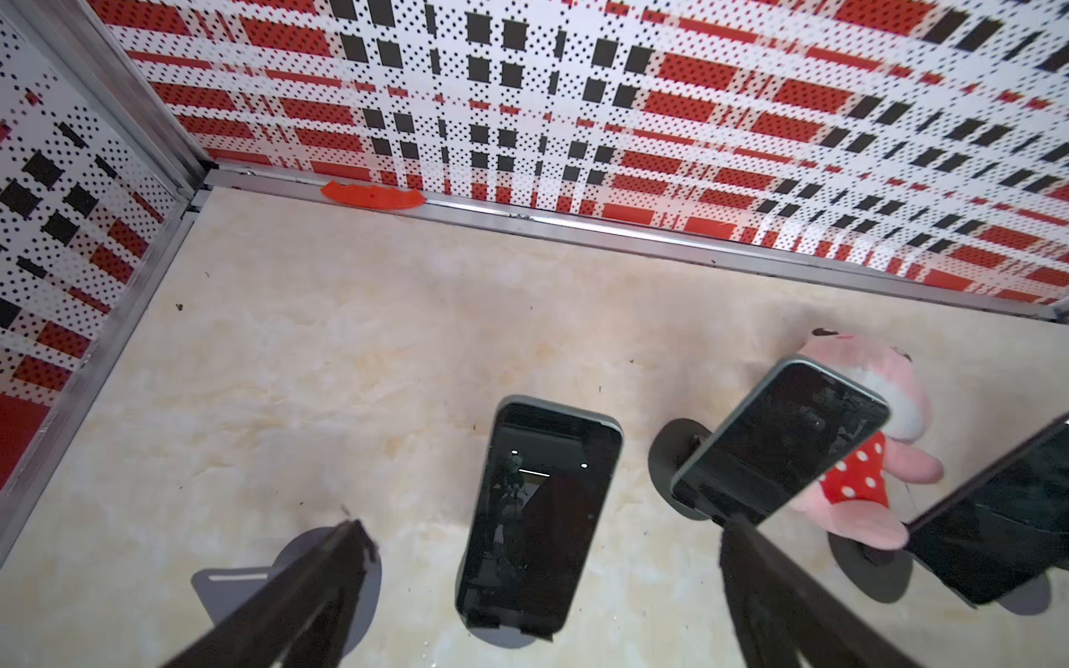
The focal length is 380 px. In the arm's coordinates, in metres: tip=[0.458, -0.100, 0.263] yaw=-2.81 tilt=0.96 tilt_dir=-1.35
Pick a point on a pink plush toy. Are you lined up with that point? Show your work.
Pink plush toy: at (844, 502)
Where the gripper would land if it went straight down: (500, 544)
Offset right in the image ≈ 0.288 m
Offset up in the image ≈ 0.027 m
Image right, in the arm's axes = (cos(yaw), sin(yaw)) = (cos(-2.81), sin(-2.81)) = (-0.946, -0.326)
Image up, in the arm's axes = (-sin(yaw), cos(yaw)) = (0.326, -0.946)
Move = offset right * image right + offset up * image up = 0.288 * (-0.946, -0.326) + 0.027 * (0.326, -0.946) = (-0.264, -0.119) m
Target = tip + move = (0.458, -0.100) + (-0.264, -0.119) = (0.194, -0.219) m
Length of the move = sqrt((-0.264)^2 + (-0.119)^2) = 0.290 m
Lined up (within 0.02 m)? 0.290 >= 0.02, so no
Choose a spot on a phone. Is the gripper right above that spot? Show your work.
Phone: at (554, 446)
Where the gripper would land if it went straight down: (500, 544)
Offset right in the image ≈ 0.024 m
Offset up in the image ≈ 0.043 m
Image right, in the arm's axes = (cos(yaw), sin(yaw)) = (cos(-2.81), sin(-2.81)) = (-0.946, -0.326)
Image up, in the arm's axes = (-sin(yaw), cos(yaw)) = (0.326, -0.946)
Move = offset right * image right + offset up * image up = 0.024 * (-0.946, -0.326) + 0.043 * (0.326, -0.946) = (-0.009, -0.049) m
Target = tip + move = (0.458, -0.100) + (-0.009, -0.049) = (0.449, -0.149) m
Length of the move = sqrt((-0.009)^2 + (-0.049)^2) = 0.050 m
Lined up (within 0.02 m)? 0.050 >= 0.02, so no
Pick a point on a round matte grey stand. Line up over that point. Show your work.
Round matte grey stand: at (681, 437)
Where the gripper would land if it went straight down: (500, 544)
Offset right in the image ≈ 0.182 m
Offset up in the image ≈ 0.086 m
Image right, in the arm's axes = (cos(yaw), sin(yaw)) = (cos(-2.81), sin(-2.81)) = (-0.946, -0.326)
Image up, in the arm's axes = (-sin(yaw), cos(yaw)) = (0.326, -0.946)
Move = offset right * image right + offset up * image up = 0.182 * (-0.946, -0.326) + 0.086 * (0.326, -0.946) = (-0.144, -0.141) m
Target = tip + move = (0.458, -0.100) + (-0.144, -0.141) = (0.314, -0.241) m
Length of the move = sqrt((-0.144)^2 + (-0.141)^2) = 0.202 m
Lined up to begin with (within 0.02 m)? 0.202 >= 0.02, so no
